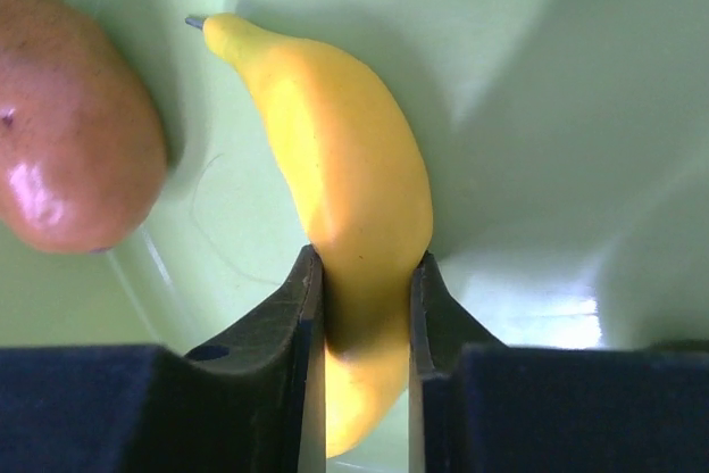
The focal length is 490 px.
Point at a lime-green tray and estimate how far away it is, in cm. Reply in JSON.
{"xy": [643, 98], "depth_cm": 11.5}
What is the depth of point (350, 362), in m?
0.128
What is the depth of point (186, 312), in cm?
22.2
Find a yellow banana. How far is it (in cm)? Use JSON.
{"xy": [348, 155], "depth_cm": 11.8}
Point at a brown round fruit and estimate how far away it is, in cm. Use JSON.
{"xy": [47, 114], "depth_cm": 14.5}
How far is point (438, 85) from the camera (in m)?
0.136
